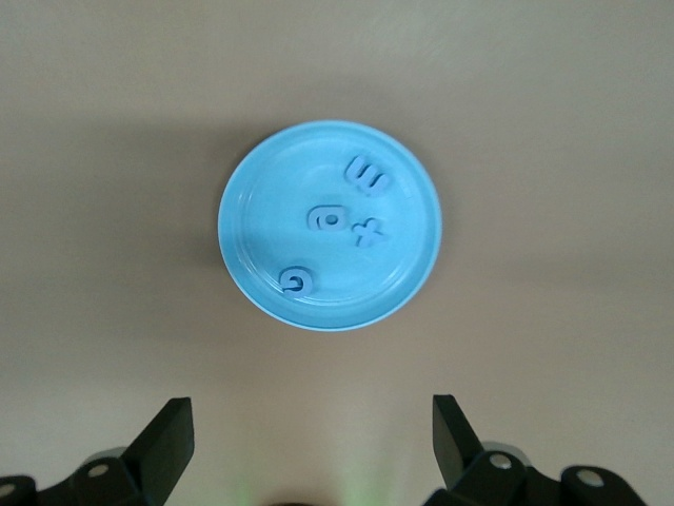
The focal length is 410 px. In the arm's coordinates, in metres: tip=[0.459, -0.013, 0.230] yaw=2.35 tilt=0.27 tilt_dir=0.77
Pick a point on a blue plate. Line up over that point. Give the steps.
Blue plate: pixel (331, 221)
Spot straight below the gripper: (325, 226)
Error right in the image ≈ 0.005 m
Error up in the image ≈ 0.004 m
Image right, in the arm's axes = (cos(yaw), sin(yaw)) = (cos(2.35), sin(2.35)) = (-0.703, 0.711)
Image up, in the arm's axes = (-sin(yaw), cos(yaw)) = (-0.711, -0.703)
Move = error right × image right + error up × image up = 0.005 × (-0.703, 0.711) + 0.004 × (-0.711, -0.703) = (-0.006, 0.001) m
New position = tip + move = (0.459, -0.013) + (-0.006, 0.001) = (0.453, -0.012) m
Distance to move = √((-0.006)² + 0.001²) = 0.006 m
Lined up to begin with (within 0.02 m)? 0.006 < 0.02, so yes
